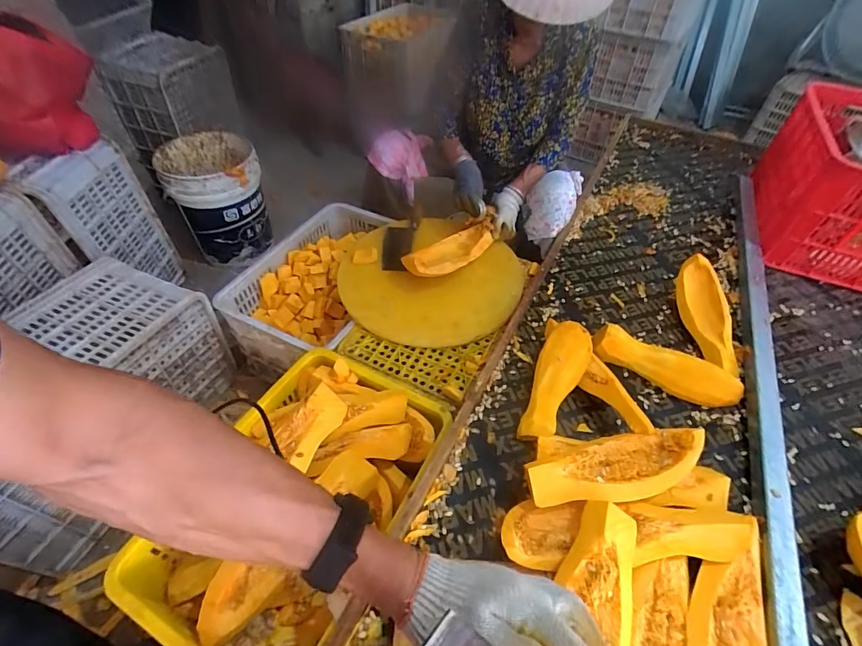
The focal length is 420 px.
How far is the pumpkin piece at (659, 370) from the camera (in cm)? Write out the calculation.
Edges: (592, 339), (741, 398)
Physical size: about 33.0 cm
Size in the image = sqrt((741 - 592)^2 + (398 - 339)^2) = 160 px
Depth = focal length * physical size / size in the image = 420 * 33.0 / 160 = 86.6 cm
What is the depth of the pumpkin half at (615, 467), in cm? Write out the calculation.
Edges: (528, 481), (700, 456)
Physical size: about 27.9 cm
Size in the image = sqrt((700 - 528)^2 + (481 - 456)^2) = 174 px
Depth = focal length * physical size / size in the image = 420 * 27.9 / 174 = 67.3 cm
